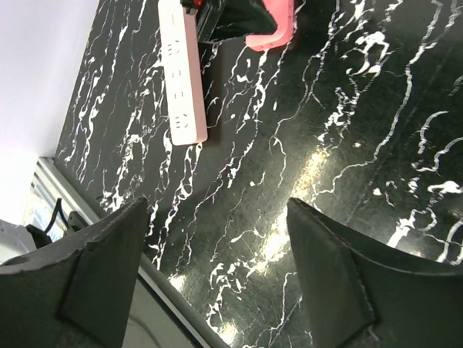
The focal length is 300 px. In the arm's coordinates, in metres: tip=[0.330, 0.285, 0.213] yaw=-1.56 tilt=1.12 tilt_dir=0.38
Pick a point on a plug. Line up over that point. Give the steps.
Plug: pixel (284, 14)
Spot straight below the gripper: (334, 203)
Error right in the picture ≈ -0.035 m
Error up in the picture ≈ 0.205 m
Picture right, in the arm's axes = (cos(yaw), sin(yaw)) = (cos(-1.56), sin(-1.56)) = (0.011, -1.000)
Picture up, in the arm's axes = (-sin(yaw), cos(yaw)) = (1.000, 0.011)
Move = error right × picture right + error up × picture up = -0.035 × (0.011, -1.000) + 0.205 × (1.000, 0.011) = (0.205, 0.037) m
Target = tip + move = (0.330, 0.285) + (0.205, 0.037) = (0.535, 0.322) m
Distance to move = √(0.205² + 0.037²) = 0.208 m
Already lined up (within 0.02 m)? 0.208 ≥ 0.02, so no
